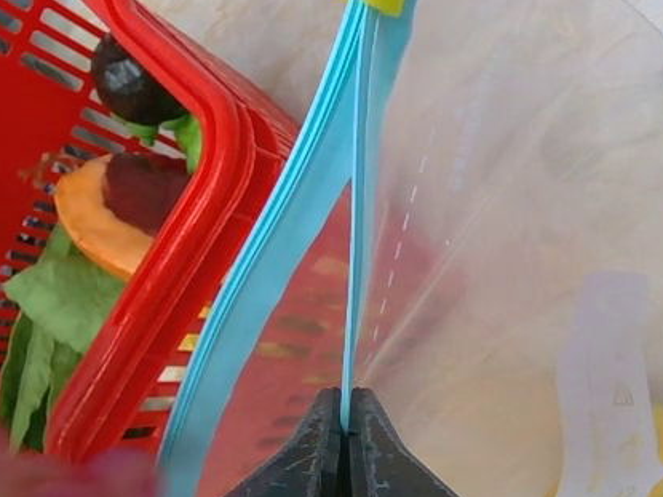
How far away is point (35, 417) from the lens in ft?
1.441

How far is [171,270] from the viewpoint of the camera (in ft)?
0.684

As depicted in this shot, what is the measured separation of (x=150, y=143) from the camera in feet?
1.611

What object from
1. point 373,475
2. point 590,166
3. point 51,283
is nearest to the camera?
point 373,475

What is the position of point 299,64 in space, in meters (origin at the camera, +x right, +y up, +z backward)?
(-0.023, 0.135, -0.527)

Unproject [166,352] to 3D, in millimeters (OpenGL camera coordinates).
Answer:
(-53, -34, -224)

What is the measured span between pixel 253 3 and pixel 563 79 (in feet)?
0.937

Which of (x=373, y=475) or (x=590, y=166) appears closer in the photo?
(x=373, y=475)

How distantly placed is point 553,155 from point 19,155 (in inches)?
13.65

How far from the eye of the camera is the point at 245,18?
22.58 inches

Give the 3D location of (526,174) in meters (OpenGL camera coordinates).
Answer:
(0.105, 0.039, -0.369)

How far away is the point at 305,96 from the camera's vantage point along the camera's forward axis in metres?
0.517

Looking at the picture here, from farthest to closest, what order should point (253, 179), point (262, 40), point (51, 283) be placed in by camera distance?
point (262, 40)
point (51, 283)
point (253, 179)

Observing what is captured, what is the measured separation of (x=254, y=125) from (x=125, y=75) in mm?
260

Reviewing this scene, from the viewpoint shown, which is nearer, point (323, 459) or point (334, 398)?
point (323, 459)

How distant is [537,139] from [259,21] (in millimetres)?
278

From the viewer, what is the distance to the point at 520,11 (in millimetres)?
405

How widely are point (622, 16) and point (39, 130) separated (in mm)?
372

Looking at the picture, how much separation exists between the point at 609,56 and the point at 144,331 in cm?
29.6

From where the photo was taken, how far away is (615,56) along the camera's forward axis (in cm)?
37.7

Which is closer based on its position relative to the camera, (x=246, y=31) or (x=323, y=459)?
(x=323, y=459)

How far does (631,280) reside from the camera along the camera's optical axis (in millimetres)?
350

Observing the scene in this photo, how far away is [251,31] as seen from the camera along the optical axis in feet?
1.861
